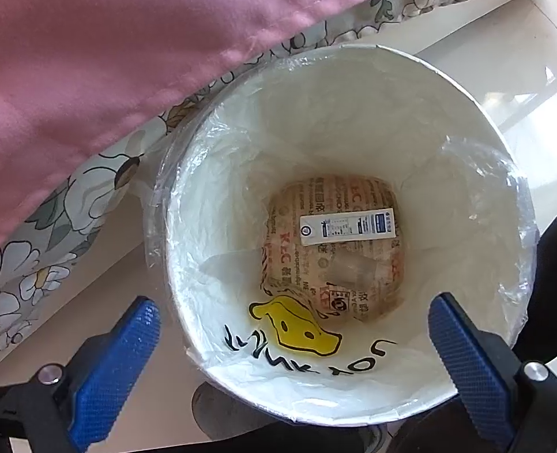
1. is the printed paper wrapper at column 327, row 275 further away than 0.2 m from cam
Yes.
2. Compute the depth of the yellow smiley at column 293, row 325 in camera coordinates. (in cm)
Close to 34.2 cm.
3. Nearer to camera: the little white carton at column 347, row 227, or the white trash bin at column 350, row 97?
The white trash bin is closest.
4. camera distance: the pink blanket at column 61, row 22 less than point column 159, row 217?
Yes.
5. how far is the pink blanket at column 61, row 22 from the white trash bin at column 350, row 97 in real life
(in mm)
Looks like 245 mm.
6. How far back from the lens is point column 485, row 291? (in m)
Roughly 0.206 m.
